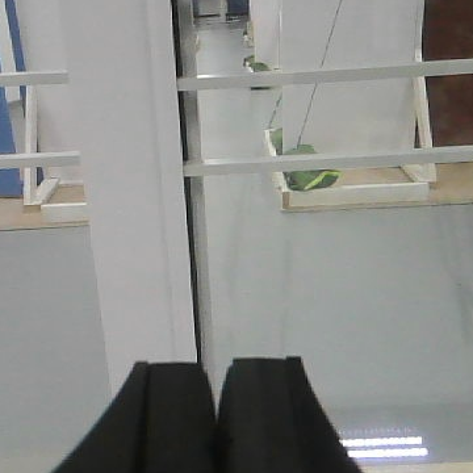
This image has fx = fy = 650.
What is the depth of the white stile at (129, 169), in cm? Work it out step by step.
True size ≈ 7.7 cm
Edges: (83, 173), (180, 166)
Apparent size = √((180 − 83)² + (173 − 166)²) = 97 px
Depth = focal length × true size / apparent size = 650 × 7.7 / 97 = 51.6 cm
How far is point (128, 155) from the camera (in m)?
0.51
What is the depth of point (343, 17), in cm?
46.7
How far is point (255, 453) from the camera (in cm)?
8.7
